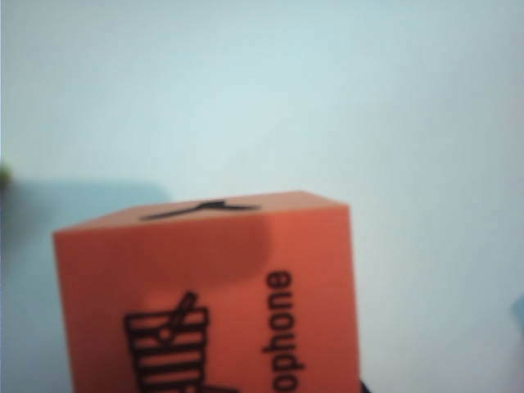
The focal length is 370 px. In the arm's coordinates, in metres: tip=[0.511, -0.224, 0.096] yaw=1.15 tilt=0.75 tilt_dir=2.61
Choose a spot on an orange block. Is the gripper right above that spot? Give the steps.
Orange block: at (224, 295)
Where the gripper would land: (232, 346)
Offset right in the picture: about -0.003 m
Offset up in the picture: about 0.013 m
Picture right, in the arm's axes = (cos(yaw), sin(yaw)) = (cos(1.15), sin(1.15)) = (0.408, 0.913)
Picture up, in the arm's axes = (-sin(yaw), cos(yaw)) = (-0.913, 0.408)
Move = offset right * picture right + offset up * picture up = -0.003 * (0.408, 0.913) + 0.013 * (-0.913, 0.408) = (-0.013, 0.003) m
Target = tip + move = (0.511, -0.224) + (-0.013, 0.003) = (0.498, -0.221) m
Distance to move = sqrt((-0.013)^2 + 0.003^2) = 0.013 m
Lined up (within 0.02 m)? 0.013 < 0.02, so yes
